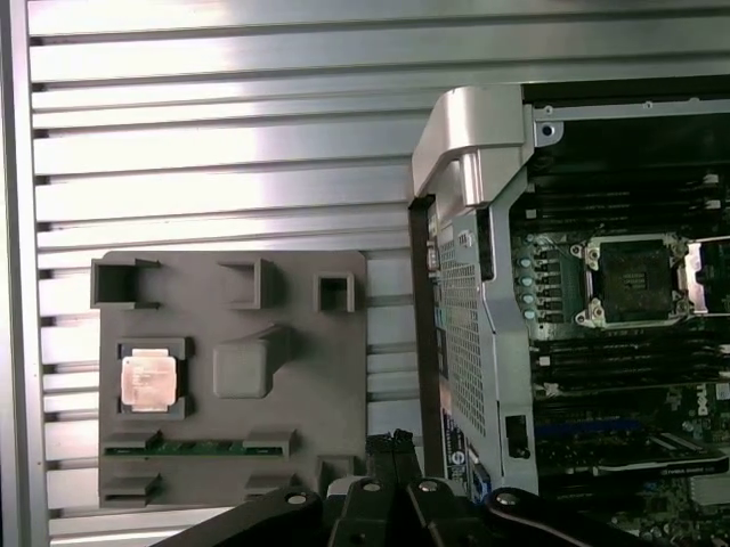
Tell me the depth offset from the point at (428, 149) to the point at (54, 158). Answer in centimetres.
11.7

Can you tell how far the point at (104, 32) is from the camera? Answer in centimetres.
38.5

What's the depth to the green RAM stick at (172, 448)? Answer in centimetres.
35.3

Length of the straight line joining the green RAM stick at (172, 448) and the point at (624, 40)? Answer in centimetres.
51.2

